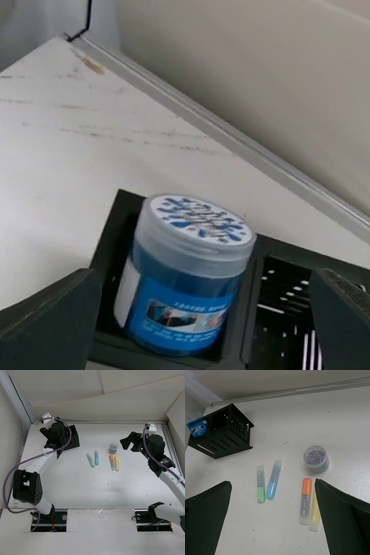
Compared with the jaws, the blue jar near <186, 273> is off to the left.
